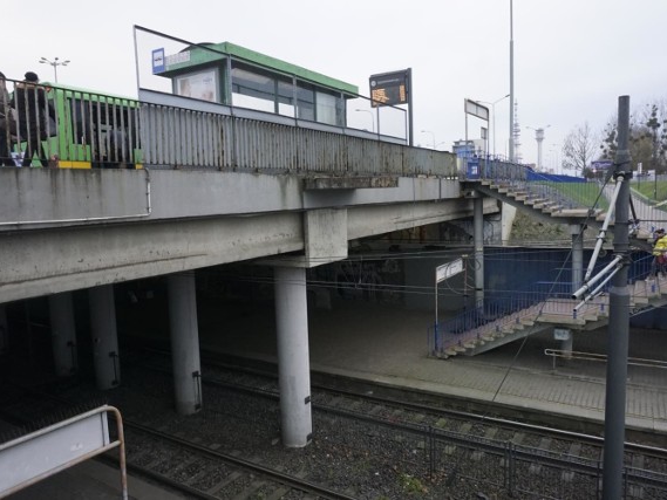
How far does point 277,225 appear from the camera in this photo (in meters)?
9.45

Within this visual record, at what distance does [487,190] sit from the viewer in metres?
17.7

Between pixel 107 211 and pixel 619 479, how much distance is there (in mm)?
7643

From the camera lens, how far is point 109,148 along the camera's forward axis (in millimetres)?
6497

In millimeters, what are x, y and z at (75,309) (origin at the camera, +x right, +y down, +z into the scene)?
(-11293, 2618, 22457)

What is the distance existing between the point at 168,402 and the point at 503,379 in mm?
8576

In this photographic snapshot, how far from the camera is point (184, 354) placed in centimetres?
1232

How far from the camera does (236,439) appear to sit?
1087 cm

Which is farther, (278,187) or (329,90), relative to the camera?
(329,90)

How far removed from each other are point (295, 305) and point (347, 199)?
96.9 inches

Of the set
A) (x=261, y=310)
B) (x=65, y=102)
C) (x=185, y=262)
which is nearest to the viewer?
(x=65, y=102)

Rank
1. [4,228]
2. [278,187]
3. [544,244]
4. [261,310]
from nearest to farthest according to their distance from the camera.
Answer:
1. [4,228]
2. [278,187]
3. [544,244]
4. [261,310]

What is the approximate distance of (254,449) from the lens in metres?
10.5

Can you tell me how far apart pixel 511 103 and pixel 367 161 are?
14560mm

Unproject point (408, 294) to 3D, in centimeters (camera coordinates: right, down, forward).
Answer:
(312, 185, 2132)

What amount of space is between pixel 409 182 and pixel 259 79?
5084 mm

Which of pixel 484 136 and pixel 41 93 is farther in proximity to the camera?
pixel 484 136

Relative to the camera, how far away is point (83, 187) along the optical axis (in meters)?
5.74

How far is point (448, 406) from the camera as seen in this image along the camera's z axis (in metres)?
12.3

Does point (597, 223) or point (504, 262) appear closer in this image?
point (597, 223)

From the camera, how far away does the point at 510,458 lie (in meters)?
8.56

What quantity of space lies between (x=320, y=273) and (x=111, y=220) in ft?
56.5

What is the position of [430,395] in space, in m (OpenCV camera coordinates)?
(2.37, 3.55, 12.52)
